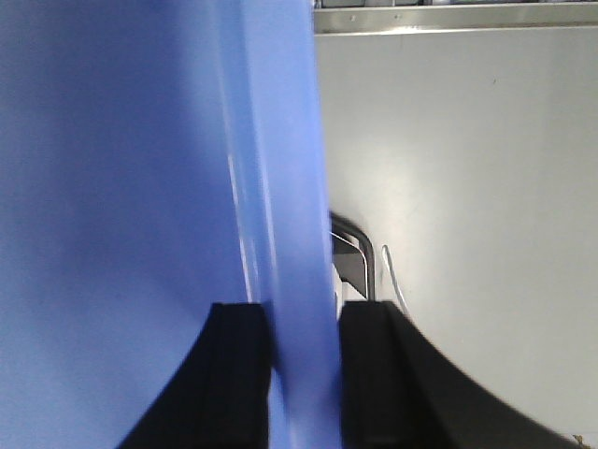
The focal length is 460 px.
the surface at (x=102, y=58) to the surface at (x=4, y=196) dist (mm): 60
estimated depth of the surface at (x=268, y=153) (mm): 104
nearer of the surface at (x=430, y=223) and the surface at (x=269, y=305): surface at (x=269, y=305)
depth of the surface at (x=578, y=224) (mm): 1099
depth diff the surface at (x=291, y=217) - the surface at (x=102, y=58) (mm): -55
